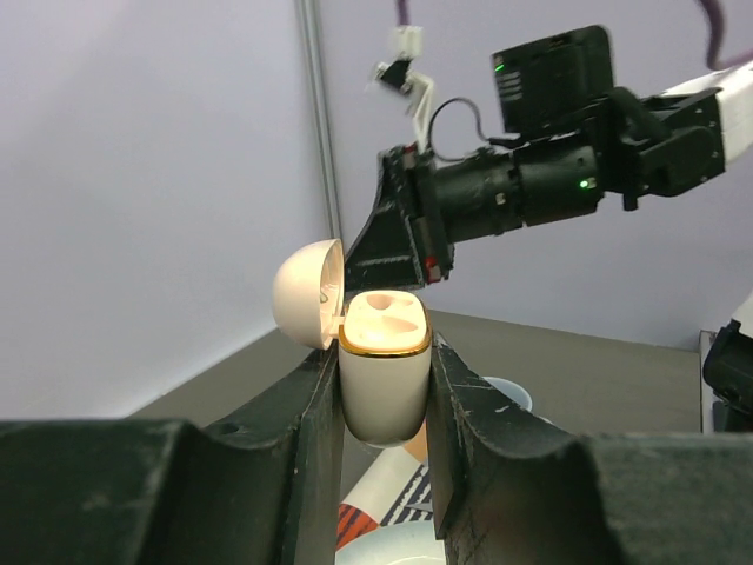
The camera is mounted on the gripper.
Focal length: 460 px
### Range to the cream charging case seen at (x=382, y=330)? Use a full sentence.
From the lens, the cream charging case is about 4.8 in away.

